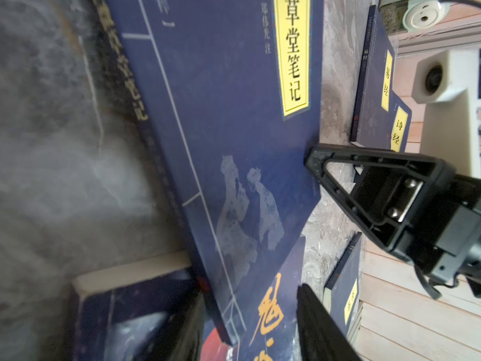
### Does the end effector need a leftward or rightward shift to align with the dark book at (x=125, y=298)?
left

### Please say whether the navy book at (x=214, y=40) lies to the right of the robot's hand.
No

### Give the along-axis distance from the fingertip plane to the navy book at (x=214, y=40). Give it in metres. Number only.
0.026

